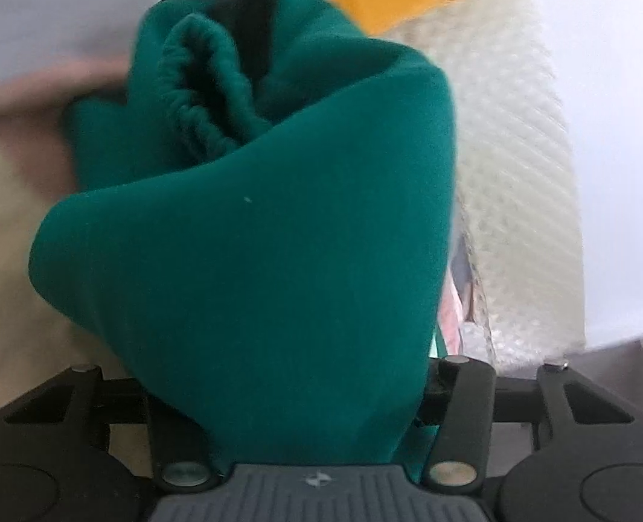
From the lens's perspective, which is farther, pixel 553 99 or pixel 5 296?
pixel 553 99

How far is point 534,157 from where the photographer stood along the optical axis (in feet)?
3.706

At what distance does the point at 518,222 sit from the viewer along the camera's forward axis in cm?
122.4

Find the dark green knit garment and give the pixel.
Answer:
(261, 242)

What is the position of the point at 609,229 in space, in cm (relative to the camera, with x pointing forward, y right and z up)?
(124.6, 93.2, 8.9)

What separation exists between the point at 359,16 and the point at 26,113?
2.741ft

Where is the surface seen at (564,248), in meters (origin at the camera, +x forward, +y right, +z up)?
(1.243, 0.745, 0.028)

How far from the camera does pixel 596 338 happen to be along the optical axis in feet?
4.795

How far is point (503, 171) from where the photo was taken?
116.1 centimetres

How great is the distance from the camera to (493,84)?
1.051 m

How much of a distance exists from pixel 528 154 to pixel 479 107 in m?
0.198

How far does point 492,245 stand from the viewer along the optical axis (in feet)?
4.157

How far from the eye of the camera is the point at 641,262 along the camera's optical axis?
1.279 metres

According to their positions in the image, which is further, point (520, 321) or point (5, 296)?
point (520, 321)

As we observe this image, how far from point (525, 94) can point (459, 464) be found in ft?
3.969

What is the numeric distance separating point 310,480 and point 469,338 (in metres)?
1.466

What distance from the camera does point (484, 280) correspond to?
1.322 meters

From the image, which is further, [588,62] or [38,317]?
[588,62]
